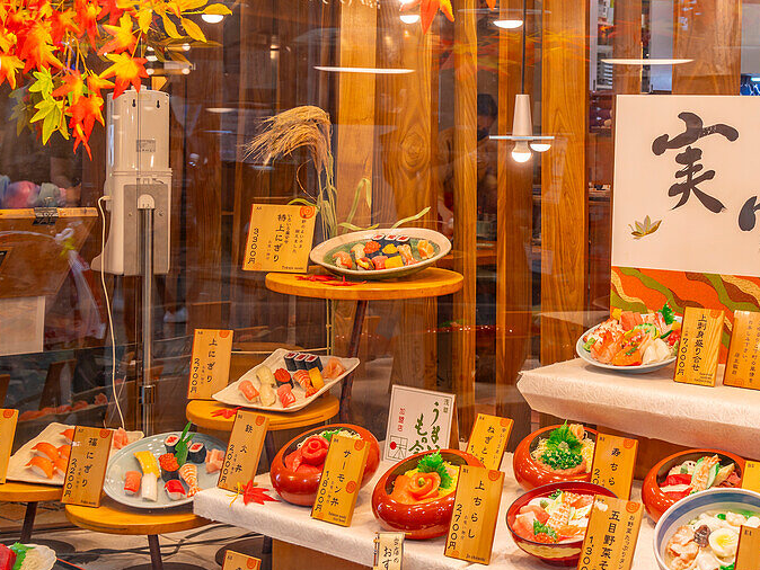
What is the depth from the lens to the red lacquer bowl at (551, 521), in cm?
221.9
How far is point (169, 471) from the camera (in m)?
3.006
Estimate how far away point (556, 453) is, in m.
2.576
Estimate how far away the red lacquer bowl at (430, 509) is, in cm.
239.6
